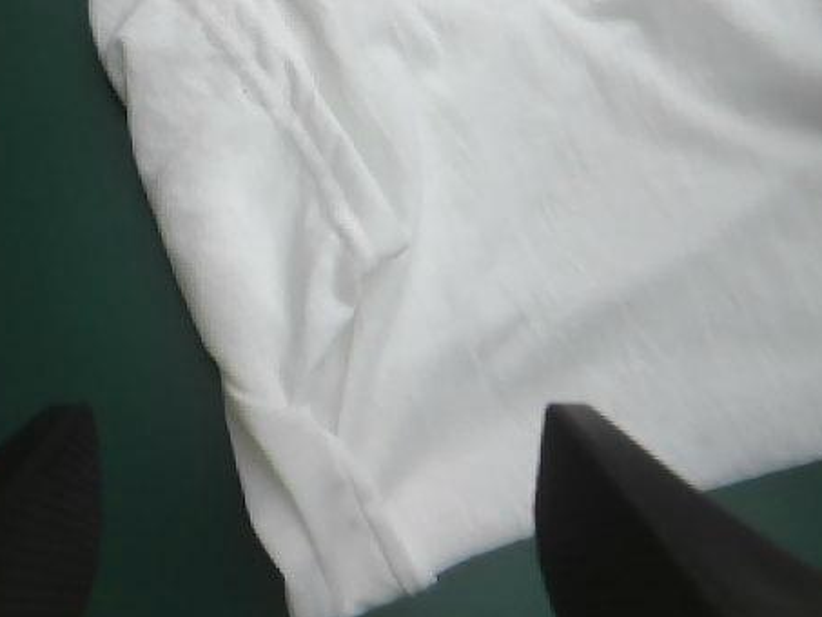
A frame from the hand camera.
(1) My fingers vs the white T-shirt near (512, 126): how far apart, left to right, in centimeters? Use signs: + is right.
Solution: 7.7
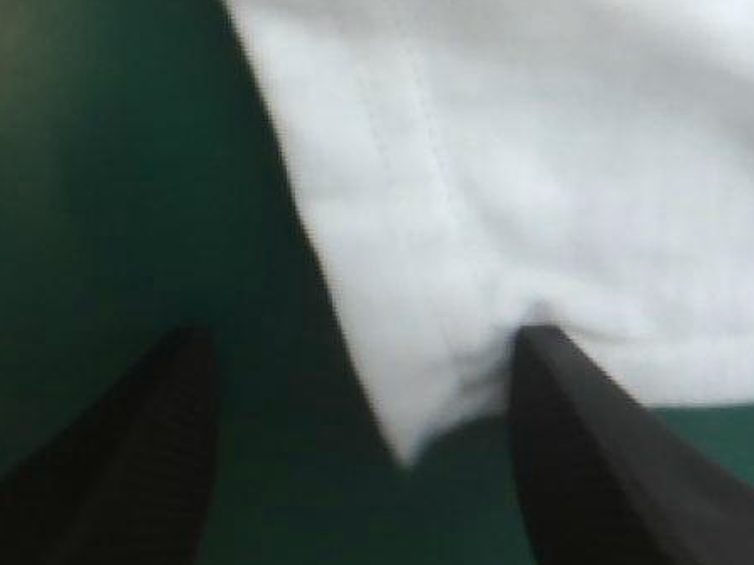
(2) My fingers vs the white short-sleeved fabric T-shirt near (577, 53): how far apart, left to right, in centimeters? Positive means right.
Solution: 2.6
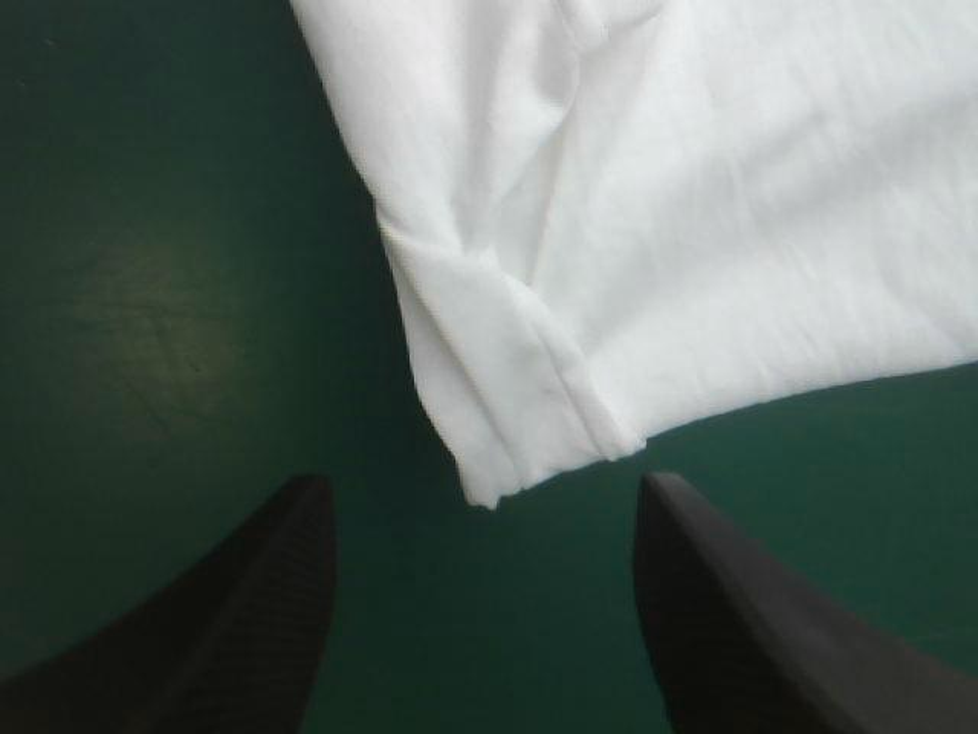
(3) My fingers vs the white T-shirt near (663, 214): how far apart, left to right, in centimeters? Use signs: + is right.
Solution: 4.7
